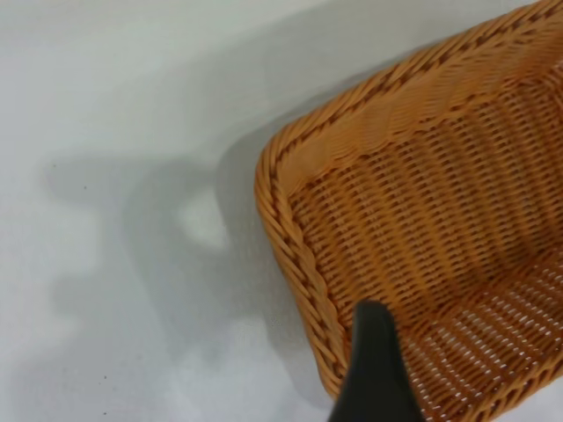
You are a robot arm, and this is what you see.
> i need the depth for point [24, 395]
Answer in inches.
13.2 in.
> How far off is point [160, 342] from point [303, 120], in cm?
17.8 cm.
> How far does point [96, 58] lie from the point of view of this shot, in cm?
34.5 cm.
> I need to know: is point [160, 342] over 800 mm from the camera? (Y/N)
N.
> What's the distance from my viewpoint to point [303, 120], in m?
0.284 m.
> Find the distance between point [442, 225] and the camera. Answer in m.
0.394 m.
